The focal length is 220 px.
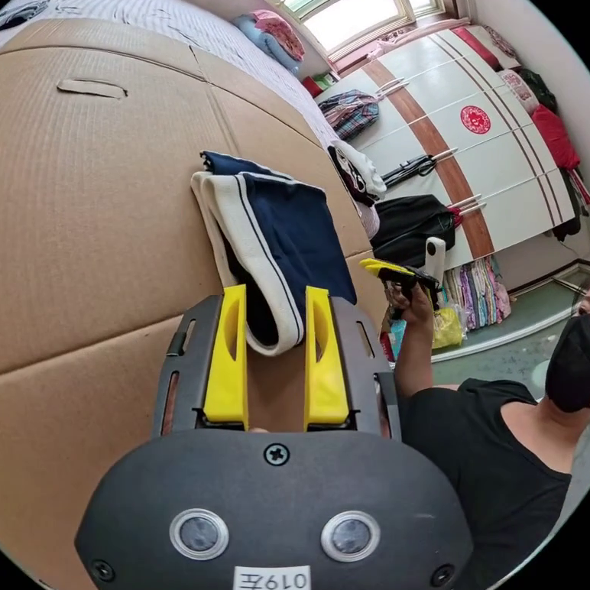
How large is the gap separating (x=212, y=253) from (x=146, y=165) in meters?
0.141

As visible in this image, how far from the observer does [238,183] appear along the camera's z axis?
240 mm

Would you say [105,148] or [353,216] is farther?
[353,216]

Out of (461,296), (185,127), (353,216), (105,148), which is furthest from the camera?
(461,296)

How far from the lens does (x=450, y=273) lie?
198.8 cm

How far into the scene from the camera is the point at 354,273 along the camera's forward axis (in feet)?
2.046

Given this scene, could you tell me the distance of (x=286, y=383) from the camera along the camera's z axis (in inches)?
11.35

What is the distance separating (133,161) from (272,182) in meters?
0.210

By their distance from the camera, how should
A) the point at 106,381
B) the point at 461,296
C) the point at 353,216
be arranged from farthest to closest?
the point at 461,296 → the point at 353,216 → the point at 106,381

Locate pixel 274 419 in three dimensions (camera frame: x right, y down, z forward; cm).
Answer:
(-2.3, 16.2, 25.2)

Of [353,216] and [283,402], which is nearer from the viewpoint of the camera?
[283,402]

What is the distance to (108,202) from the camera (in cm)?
14.8

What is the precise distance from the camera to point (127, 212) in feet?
0.537

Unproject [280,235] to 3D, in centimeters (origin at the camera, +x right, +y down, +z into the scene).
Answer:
(-2.1, -8.7, 30.3)

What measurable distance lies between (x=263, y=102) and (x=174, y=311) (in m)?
0.757

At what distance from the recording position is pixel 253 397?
23.4cm

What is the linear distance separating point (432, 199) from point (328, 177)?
1682mm

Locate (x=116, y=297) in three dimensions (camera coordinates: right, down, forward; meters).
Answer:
(-0.151, 0.004, 0.143)

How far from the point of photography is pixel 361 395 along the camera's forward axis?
7.1 centimetres

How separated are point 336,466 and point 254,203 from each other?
284 millimetres

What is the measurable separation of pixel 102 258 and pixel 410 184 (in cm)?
253.2

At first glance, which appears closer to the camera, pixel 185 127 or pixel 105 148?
pixel 105 148

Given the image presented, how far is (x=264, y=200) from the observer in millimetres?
293
